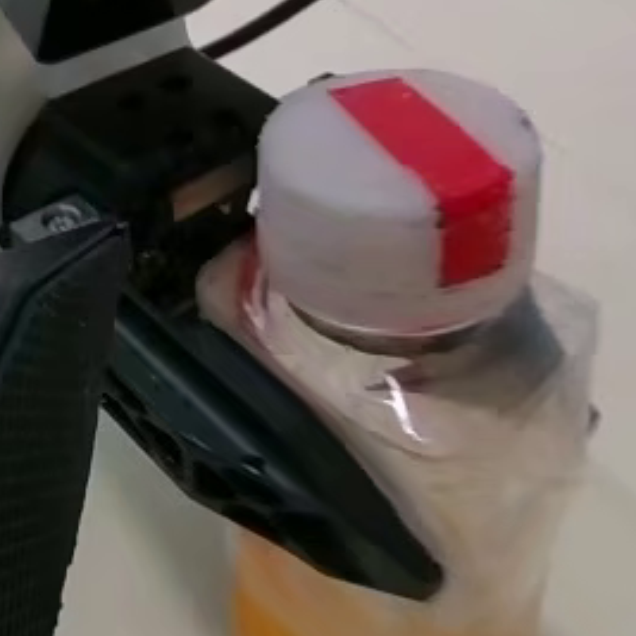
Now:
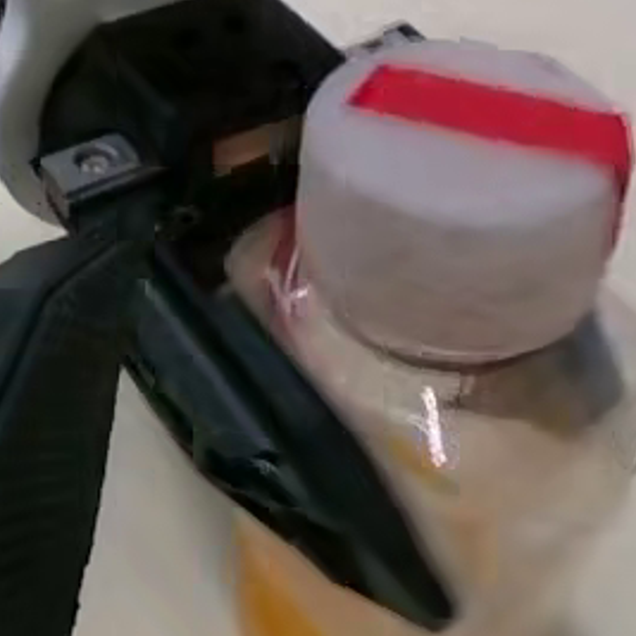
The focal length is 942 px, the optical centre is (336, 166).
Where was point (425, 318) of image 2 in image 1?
moved
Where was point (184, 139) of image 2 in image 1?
moved
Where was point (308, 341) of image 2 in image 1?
moved
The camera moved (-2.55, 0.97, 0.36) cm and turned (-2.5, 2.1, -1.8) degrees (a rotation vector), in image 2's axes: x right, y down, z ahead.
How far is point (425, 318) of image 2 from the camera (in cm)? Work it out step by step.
Match in image 1: it moved, so can't triangulate
Depth ≈ 10.6 cm
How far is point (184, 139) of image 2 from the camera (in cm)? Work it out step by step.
Match in image 1: it moved, so can't triangulate
Depth ≈ 15.0 cm
